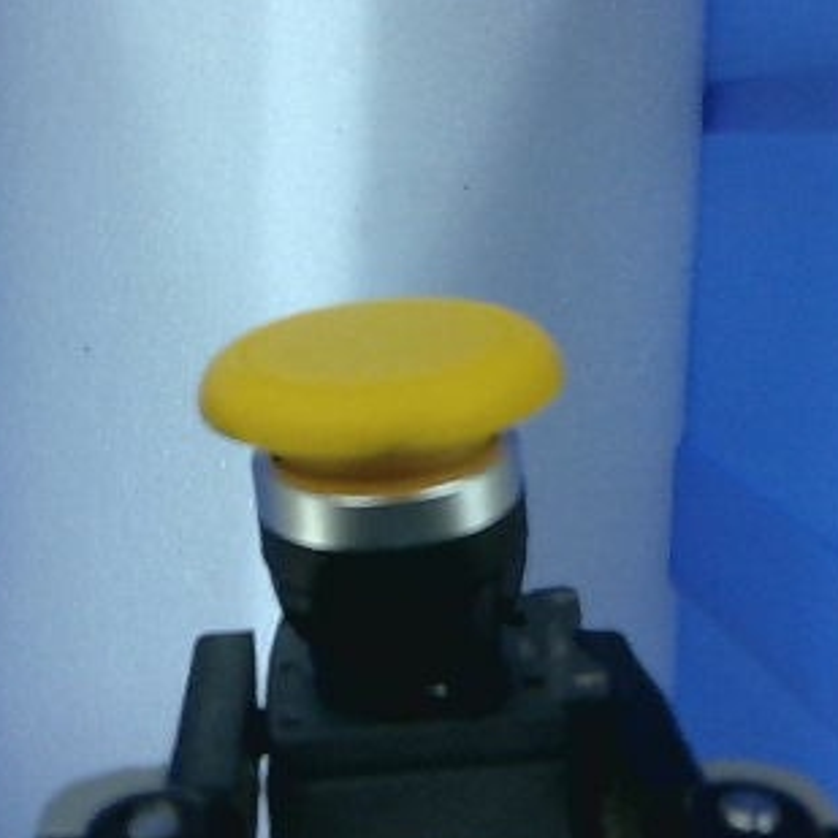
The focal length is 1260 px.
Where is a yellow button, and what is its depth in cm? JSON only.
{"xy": [370, 383], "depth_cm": 13.7}
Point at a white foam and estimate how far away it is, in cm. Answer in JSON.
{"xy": [267, 71], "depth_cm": 28.5}
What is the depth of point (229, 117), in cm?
28.5
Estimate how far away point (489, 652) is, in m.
0.144
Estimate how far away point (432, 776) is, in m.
0.124
